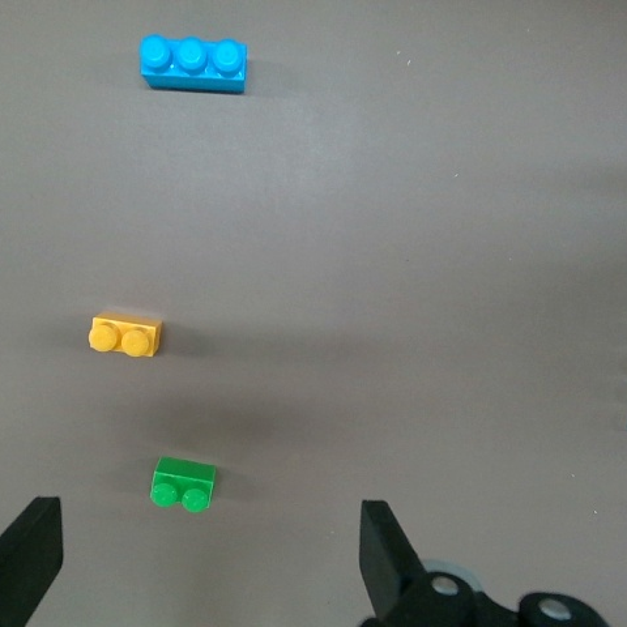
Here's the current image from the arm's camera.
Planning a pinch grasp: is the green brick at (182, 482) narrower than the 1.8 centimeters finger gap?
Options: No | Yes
No
